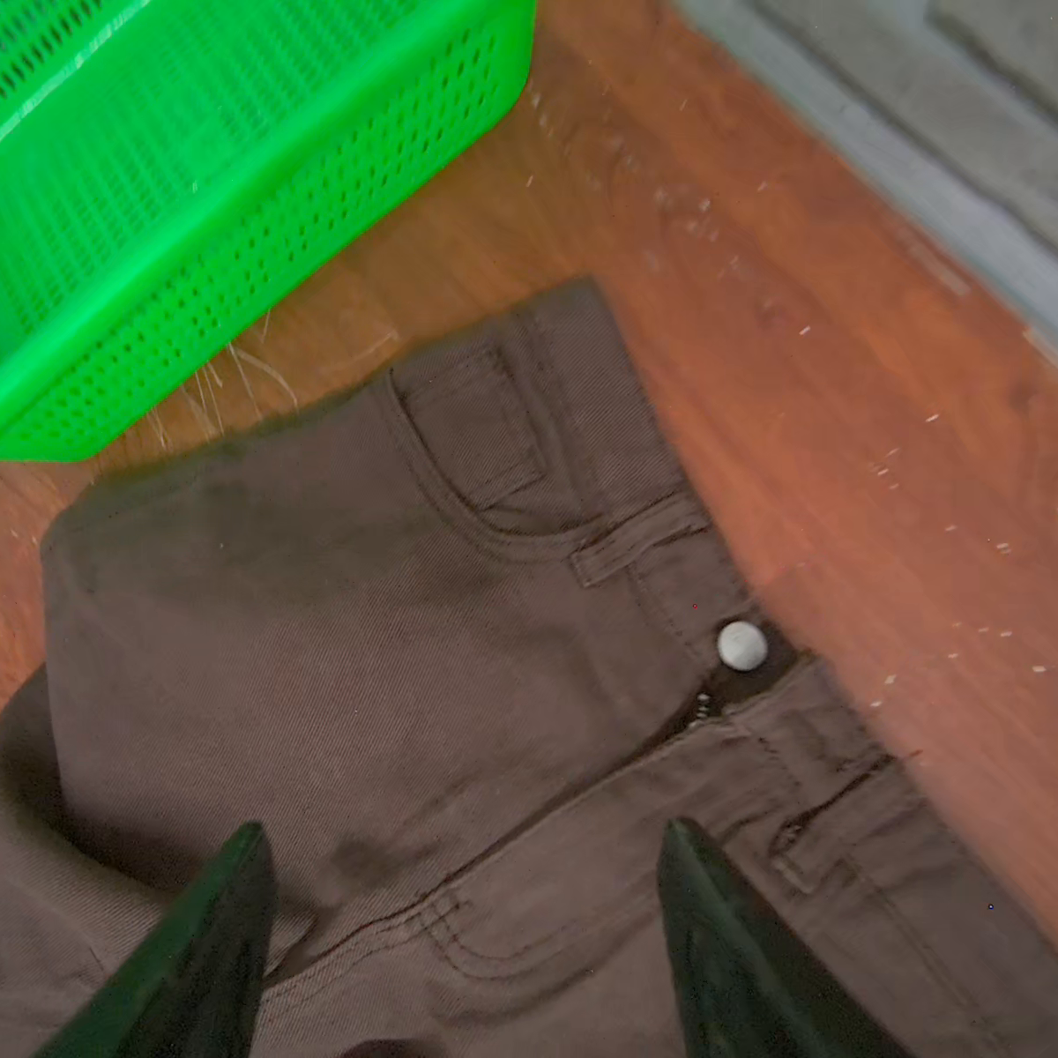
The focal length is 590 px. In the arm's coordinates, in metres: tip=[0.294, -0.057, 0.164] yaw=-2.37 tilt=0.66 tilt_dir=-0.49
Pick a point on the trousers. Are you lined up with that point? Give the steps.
Trousers: pixel (385, 622)
Going straight down, the gripper lands at: (562, 728)
Error right in the image: about -0.073 m
Error up in the image: about 0.036 m
Image right, in the arm's axes = (cos(yaw), sin(yaw)) = (cos(-2.37), sin(-2.37)) = (-0.717, -0.697)
Image up, in the arm's axes = (-sin(yaw), cos(yaw)) = (0.697, -0.717)
Move = error right * image right + error up * image up = -0.073 * (-0.717, -0.697) + 0.036 * (0.697, -0.717) = (0.077, 0.025) m
Target = tip + move = (0.294, -0.057) + (0.077, 0.025) = (0.371, -0.032) m
Distance to move = sqrt(0.077^2 + 0.025^2) = 0.081 m
Lined up (within 0.02 m)? 0.081 >= 0.02, so no
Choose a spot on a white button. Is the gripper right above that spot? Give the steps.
White button: pixel (743, 648)
Going straight down, the gripper lands at: (562, 728)
Error right in the image: about 0.066 m
Error up in the image: about 0.028 m
Image right, in the arm's axes = (cos(yaw), sin(yaw)) = (cos(-2.37), sin(-2.37)) = (-0.717, -0.697)
Image up, in the arm's axes = (-sin(yaw), cos(yaw)) = (0.697, -0.717)
Move = error right * image right + error up * image up = 0.066 * (-0.717, -0.697) + 0.028 * (0.697, -0.717) = (-0.028, -0.066) m
Target = tip + move = (0.294, -0.057) + (-0.028, -0.066) = (0.266, -0.123) m
Distance to move = sqrt((-0.028)^2 + (-0.066)^2) = 0.072 m
Lined up (within 0.02 m)? 0.072 >= 0.02, so no
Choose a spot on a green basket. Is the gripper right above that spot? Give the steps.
Green basket: pixel (9, 200)
Going straight down, the gripper lands at: (562, 728)
Error right in the image: about -0.317 m
Error up in the image: about 0.261 m
Image right, in the arm's axes = (cos(yaw), sin(yaw)) = (cos(-2.37), sin(-2.37)) = (-0.717, -0.697)
Image up, in the arm's axes = (-sin(yaw), cos(yaw)) = (0.697, -0.717)
Move = error right * image right + error up * image up = -0.317 * (-0.717, -0.697) + 0.261 * (0.697, -0.717) = (0.409, 0.034) m
Target = tip + move = (0.294, -0.057) + (0.409, 0.034) = (0.703, -0.023) m
Distance to move = sqrt(0.409^2 + 0.034^2) = 0.410 m
Lined up (within 0.02 m)? 0.410 >= 0.02, so no
